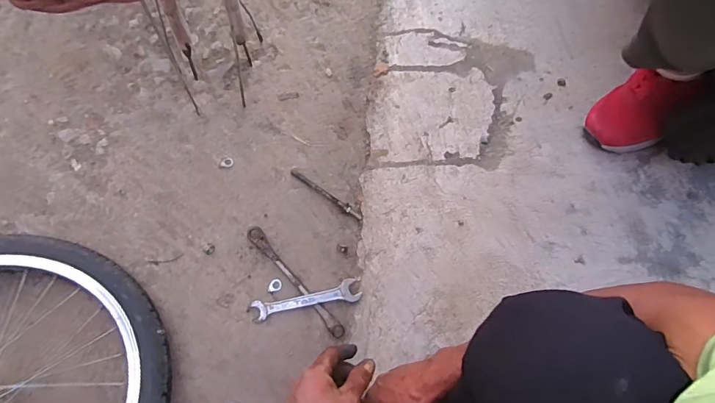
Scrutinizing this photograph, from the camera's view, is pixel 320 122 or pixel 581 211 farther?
pixel 320 122

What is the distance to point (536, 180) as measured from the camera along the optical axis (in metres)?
0.740

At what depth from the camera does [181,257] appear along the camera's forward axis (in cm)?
74.9

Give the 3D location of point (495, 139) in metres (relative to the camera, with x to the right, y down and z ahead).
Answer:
(0.234, -0.105, 0.767)

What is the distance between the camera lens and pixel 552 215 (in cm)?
71.9

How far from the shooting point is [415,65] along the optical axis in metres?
0.839

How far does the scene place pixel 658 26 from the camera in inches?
19.07

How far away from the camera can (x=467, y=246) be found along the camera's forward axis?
0.715 meters

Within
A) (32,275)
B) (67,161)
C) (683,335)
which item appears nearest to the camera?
(683,335)

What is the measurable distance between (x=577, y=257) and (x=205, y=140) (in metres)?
0.647

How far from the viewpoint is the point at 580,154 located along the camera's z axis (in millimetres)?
744

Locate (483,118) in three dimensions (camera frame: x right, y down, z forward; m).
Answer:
(0.217, -0.142, 0.781)

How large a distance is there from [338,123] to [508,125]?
11.75 inches

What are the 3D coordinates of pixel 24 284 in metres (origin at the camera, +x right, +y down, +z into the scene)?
(-0.507, 0.127, 0.690)

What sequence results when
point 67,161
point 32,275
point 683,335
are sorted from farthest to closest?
point 67,161 > point 32,275 > point 683,335

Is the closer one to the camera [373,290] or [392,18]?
[373,290]

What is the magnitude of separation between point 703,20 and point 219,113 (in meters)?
0.698

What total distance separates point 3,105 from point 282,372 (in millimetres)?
684

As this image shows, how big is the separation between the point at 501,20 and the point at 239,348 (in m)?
0.735

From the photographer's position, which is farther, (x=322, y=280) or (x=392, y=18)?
(x=392, y=18)

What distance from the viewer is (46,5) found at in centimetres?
40.8

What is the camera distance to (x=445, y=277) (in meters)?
0.706

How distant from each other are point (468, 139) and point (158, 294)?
0.572m
